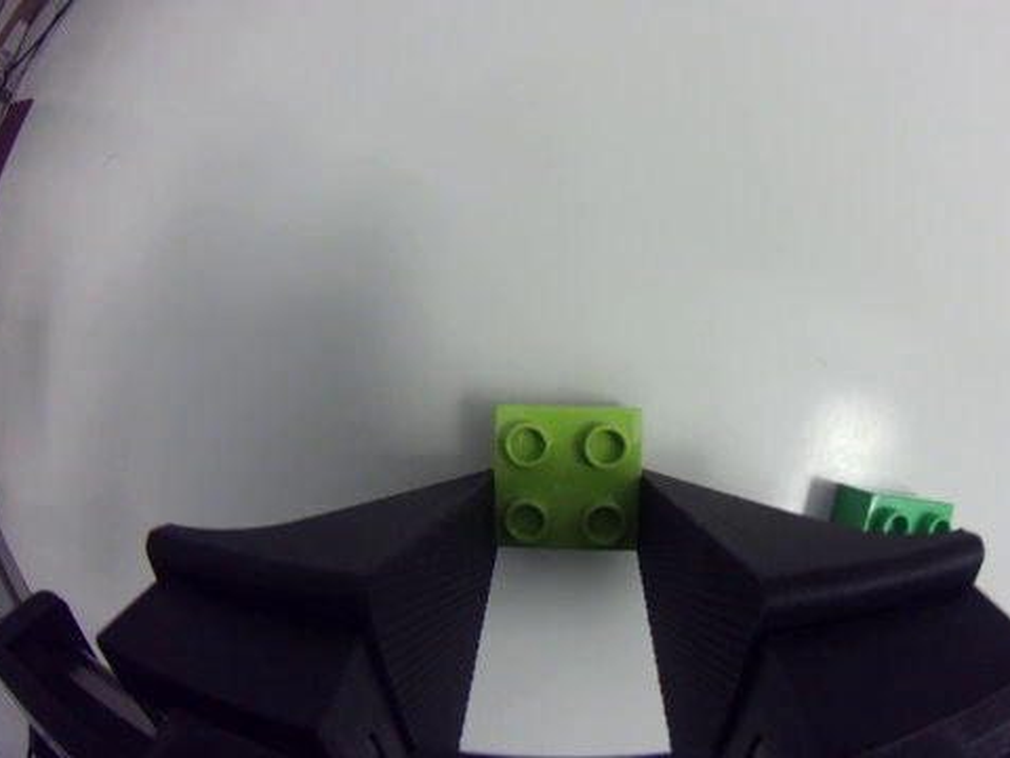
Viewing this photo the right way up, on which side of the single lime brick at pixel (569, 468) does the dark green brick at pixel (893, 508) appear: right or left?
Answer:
right
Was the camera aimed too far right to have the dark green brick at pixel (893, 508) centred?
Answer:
no
